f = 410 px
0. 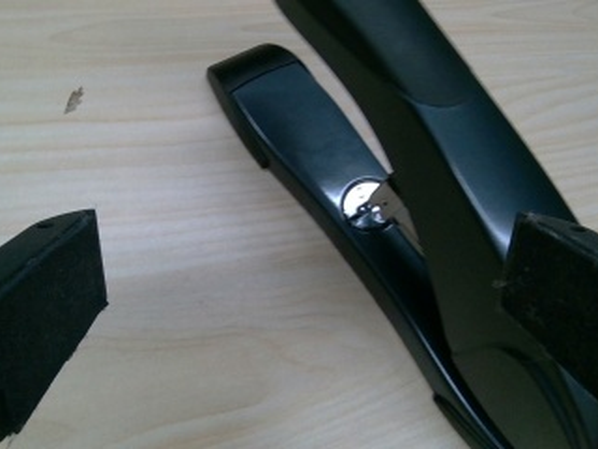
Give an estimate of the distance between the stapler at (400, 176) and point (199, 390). roughly 11.2 cm
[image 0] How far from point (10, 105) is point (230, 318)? I get 14.3 cm.
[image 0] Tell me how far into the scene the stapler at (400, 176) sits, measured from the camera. I'd say 13.8 cm.
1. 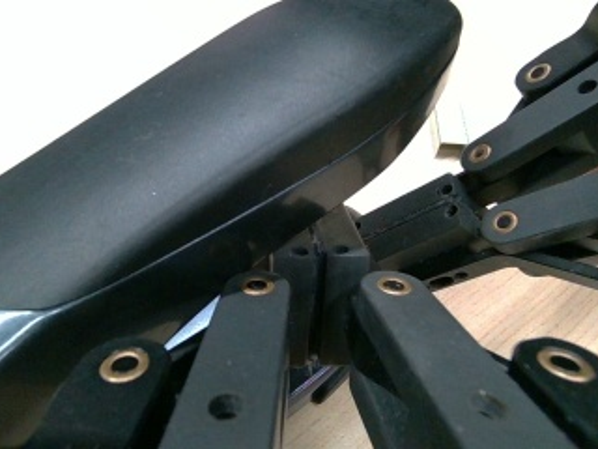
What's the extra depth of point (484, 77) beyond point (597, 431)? Approximately 19.3 cm.
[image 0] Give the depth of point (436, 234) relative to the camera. 13.7 cm or so.
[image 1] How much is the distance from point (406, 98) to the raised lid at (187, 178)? Approximately 3.6 cm.
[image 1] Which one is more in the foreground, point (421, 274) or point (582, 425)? Point (582, 425), by the look of it.
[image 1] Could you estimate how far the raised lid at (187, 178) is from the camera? Approximately 5.3 cm.
